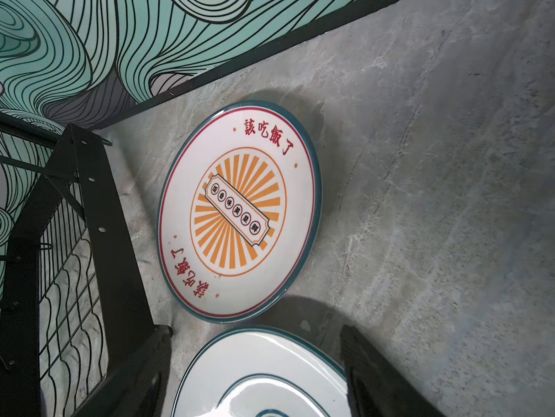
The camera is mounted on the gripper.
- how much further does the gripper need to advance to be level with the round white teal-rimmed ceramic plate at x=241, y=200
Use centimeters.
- ~16.4 centimeters
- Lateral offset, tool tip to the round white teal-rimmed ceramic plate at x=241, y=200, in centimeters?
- 1.2 centimeters left
